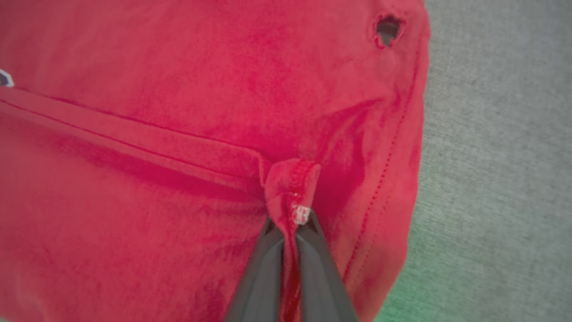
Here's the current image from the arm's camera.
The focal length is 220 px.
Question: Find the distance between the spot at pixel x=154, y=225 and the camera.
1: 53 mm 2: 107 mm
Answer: 2

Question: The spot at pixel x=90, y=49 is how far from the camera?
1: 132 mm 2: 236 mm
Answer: 1

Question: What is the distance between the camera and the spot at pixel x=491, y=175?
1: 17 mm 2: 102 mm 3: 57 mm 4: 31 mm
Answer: 2

